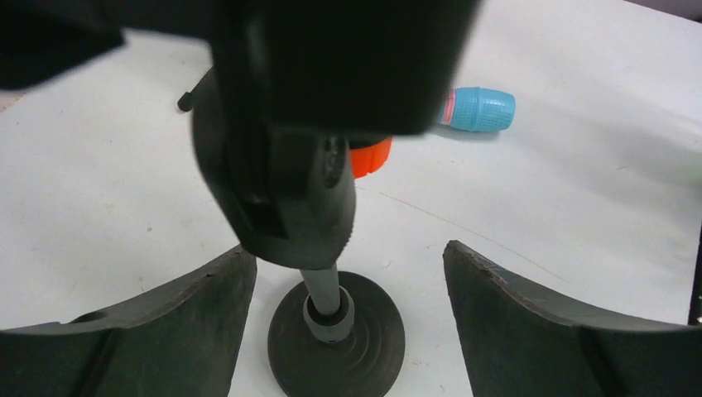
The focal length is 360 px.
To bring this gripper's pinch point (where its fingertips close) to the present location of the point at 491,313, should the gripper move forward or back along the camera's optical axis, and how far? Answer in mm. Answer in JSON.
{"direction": "back", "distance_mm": 52}

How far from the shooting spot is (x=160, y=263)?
32.1 centimetres

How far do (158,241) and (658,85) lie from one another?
573 mm

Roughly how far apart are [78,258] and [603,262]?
478mm

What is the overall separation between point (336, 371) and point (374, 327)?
44 millimetres

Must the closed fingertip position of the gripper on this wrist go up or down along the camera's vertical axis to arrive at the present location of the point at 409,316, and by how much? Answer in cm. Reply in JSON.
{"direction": "down", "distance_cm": 8.0}

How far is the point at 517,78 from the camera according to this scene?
0.42m

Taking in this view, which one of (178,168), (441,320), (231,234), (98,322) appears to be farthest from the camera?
(178,168)

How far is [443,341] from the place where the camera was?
292mm

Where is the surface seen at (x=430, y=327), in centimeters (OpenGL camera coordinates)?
(6.4, -10.7, -29.6)

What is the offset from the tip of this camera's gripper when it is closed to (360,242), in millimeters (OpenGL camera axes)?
(8, -21, -180)

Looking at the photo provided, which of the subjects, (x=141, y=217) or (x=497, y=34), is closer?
(x=141, y=217)

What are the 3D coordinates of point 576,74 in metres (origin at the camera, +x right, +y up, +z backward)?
(0.267, 0.150, -0.422)

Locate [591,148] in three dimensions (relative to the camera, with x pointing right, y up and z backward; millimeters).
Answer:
(253, 54, -375)

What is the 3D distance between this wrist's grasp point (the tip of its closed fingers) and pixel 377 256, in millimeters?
179

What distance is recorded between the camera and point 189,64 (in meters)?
0.43

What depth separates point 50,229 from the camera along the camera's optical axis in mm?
335

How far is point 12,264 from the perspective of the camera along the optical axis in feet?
1.05

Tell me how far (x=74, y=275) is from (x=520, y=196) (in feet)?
1.38

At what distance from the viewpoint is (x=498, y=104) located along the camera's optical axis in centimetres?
35.1

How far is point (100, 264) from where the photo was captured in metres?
0.32

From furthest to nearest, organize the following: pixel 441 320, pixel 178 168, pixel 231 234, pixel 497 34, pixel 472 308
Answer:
1. pixel 497 34
2. pixel 178 168
3. pixel 231 234
4. pixel 441 320
5. pixel 472 308

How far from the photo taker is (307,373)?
0.891 feet

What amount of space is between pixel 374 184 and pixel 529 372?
285 millimetres

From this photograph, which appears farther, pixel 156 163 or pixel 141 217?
pixel 156 163

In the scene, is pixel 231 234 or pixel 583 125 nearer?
pixel 231 234

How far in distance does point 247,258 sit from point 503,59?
16.50 inches
